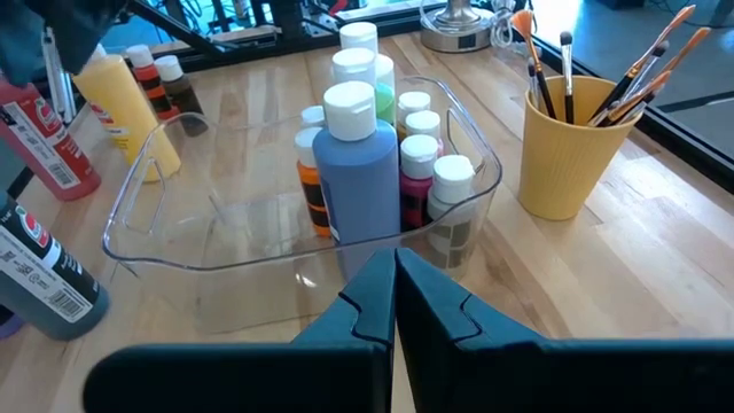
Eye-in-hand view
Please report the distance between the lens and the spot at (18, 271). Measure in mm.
Its depth is about 249 millimetres.
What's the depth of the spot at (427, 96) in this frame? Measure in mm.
It's roughly 315 millimetres from the lens.
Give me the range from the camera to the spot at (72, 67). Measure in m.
The depth is 0.238 metres.
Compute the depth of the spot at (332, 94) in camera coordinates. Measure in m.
Somewhere near 0.198 metres.
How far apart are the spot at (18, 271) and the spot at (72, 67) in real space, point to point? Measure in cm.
It comes to 14.1 centimetres.
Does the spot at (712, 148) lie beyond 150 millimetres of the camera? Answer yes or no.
yes
